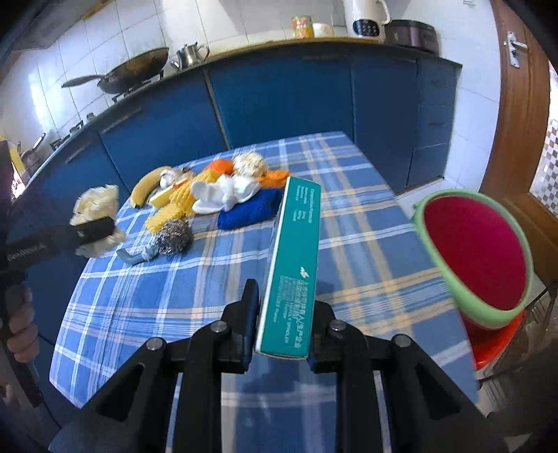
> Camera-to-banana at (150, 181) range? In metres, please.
The banana at (150, 181) sits about 0.420 metres away.
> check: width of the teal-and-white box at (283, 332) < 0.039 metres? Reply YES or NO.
YES
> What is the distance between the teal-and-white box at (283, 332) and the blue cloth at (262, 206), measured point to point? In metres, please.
It's about 0.188 metres.
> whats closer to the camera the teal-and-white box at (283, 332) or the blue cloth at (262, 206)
Closer: the teal-and-white box
